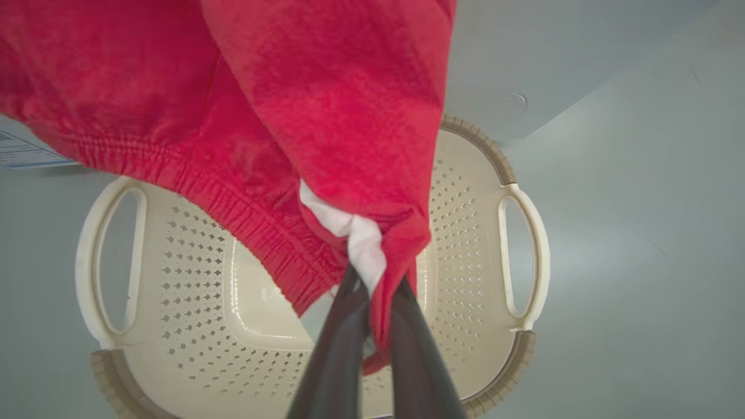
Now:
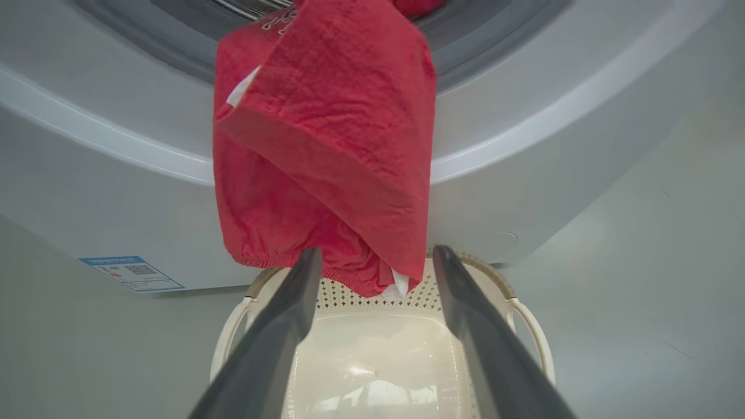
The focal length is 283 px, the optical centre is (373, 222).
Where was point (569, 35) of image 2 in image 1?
out of view
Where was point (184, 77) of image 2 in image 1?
out of view
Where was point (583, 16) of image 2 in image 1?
out of view
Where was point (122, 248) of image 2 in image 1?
out of view
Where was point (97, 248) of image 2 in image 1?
out of view
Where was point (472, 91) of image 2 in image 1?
out of view
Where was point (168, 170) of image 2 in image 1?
out of view
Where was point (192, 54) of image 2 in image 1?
out of view
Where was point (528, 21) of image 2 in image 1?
out of view
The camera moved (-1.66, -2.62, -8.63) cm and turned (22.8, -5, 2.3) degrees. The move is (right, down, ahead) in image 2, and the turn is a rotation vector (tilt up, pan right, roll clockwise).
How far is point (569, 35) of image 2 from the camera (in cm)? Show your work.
Match in image 1: out of view, so can't triangulate
Depth ≈ 16.6 cm
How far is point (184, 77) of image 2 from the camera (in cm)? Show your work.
Match in image 1: out of view, so can't triangulate
Depth ≈ 17.3 cm
